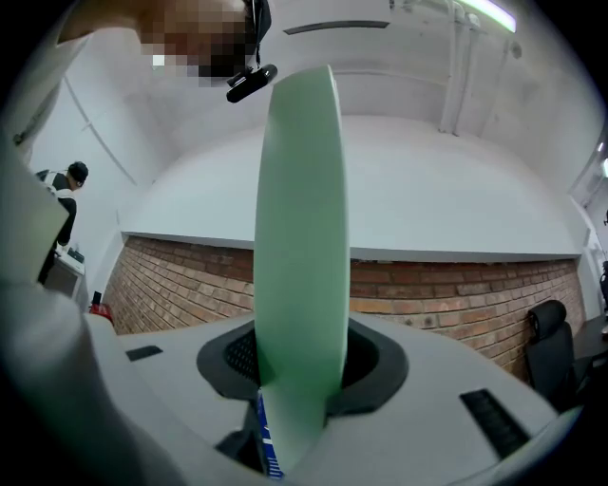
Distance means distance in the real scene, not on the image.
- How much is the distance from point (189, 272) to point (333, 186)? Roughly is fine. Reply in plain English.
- The real-world distance between point (189, 272) and point (333, 186) is approximately 0.95 m.
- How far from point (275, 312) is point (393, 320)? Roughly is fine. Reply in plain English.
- The distance separating point (393, 320) and point (275, 312) is roughly 0.54 m.
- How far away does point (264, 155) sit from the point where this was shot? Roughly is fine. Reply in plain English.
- The distance from the camera to point (264, 155) is 0.08 m.
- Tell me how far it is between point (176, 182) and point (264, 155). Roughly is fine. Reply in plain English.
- The distance separating point (176, 182) and point (264, 155) is roughly 1.62 m.
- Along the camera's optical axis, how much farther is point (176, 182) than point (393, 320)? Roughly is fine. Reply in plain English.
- Compared with point (393, 320), point (176, 182) is farther from the lens by 0.62 m.
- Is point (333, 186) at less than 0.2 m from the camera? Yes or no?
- Yes.
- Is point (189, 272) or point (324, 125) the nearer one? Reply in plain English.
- The nearer to the camera, of point (189, 272) and point (324, 125), is point (324, 125).
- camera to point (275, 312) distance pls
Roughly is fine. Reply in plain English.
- The camera sees point (275, 312) at a depth of 0.07 m.
